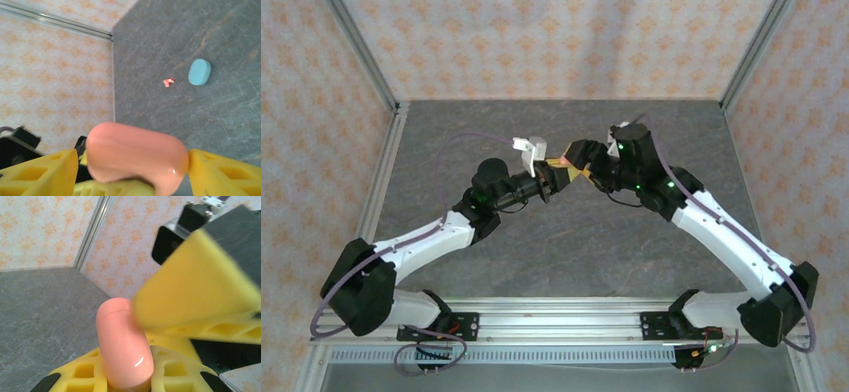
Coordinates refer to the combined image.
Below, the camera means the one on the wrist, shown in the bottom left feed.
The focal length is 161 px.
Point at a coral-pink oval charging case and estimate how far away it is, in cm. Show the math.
Position in the image: (122, 347)
Endpoints: (100, 350), (147, 341)
Size in pixels = sqrt((147 - 100)^2 + (350 - 341)^2) = 48 px
Physical size ≈ 1.9 cm
Depth = focal length * physical size / size in pixels = 161 * 1.9 / 48 = 6.4 cm
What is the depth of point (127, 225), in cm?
68.1
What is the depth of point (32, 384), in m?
0.302
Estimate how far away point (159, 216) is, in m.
0.620
